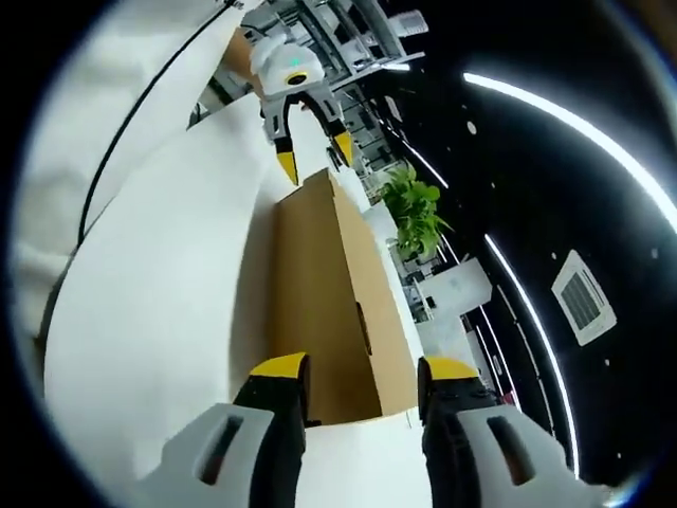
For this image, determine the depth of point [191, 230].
5.8 inches
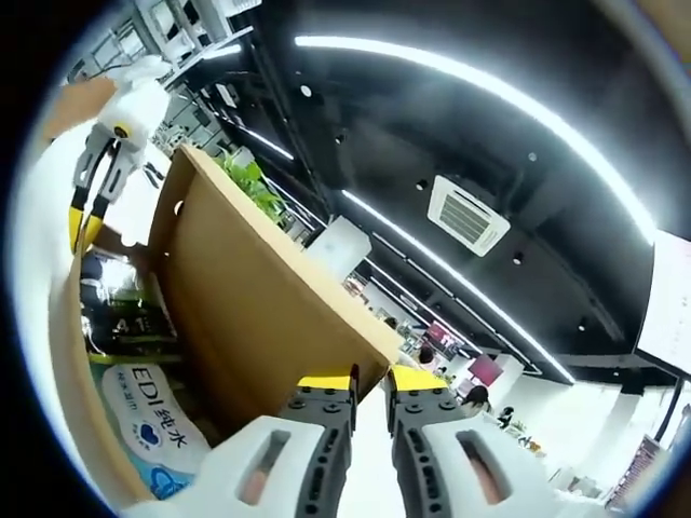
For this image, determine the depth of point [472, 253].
114.3 inches
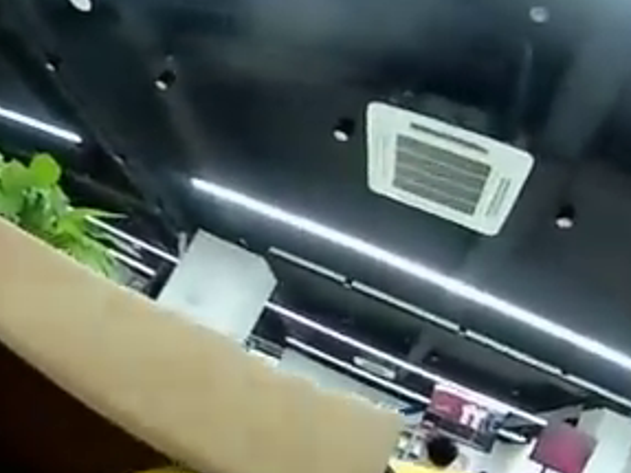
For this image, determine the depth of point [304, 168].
139.0 inches
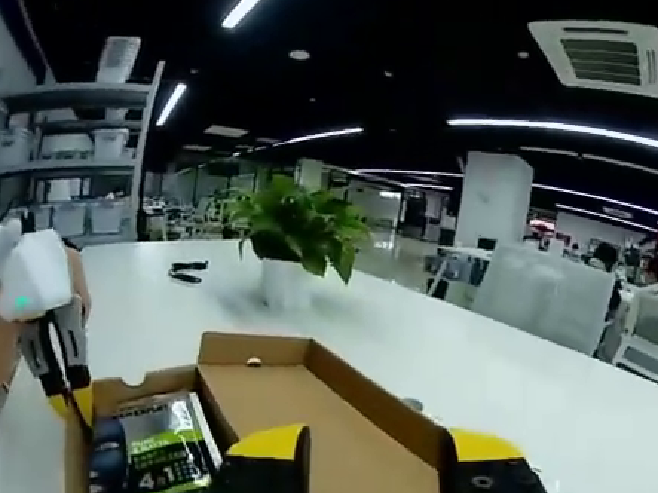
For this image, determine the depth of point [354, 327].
27.4 inches
